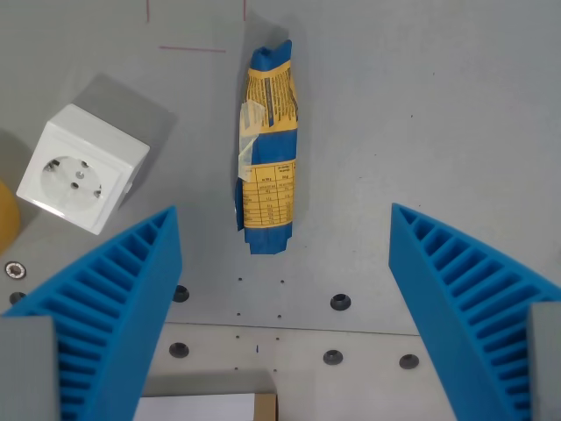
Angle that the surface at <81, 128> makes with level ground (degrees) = 88 degrees
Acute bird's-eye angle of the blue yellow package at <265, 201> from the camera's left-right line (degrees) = 88 degrees
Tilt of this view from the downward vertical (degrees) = 25 degrees
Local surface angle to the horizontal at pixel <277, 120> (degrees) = 14 degrees
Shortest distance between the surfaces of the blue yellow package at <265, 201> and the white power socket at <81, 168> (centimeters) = 6.7 cm
